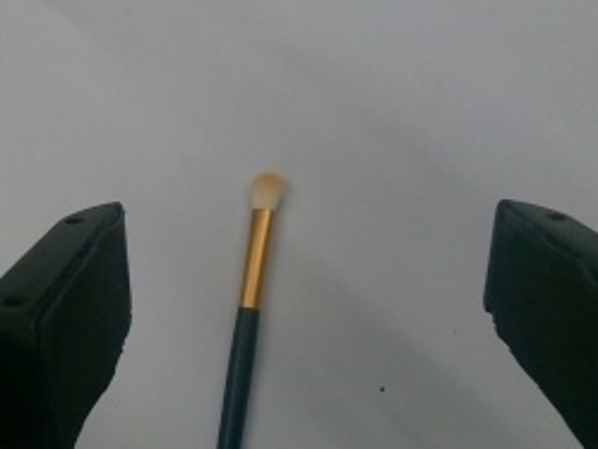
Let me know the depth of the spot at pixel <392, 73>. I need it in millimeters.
Roughly 204 mm.

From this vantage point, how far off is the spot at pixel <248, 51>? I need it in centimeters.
The depth is 20.5 cm.

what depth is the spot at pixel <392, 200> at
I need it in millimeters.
About 191 mm.

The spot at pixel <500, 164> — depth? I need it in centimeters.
Maybe 19.5 cm.

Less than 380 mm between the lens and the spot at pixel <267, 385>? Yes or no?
yes

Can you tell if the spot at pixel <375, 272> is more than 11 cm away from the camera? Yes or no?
yes

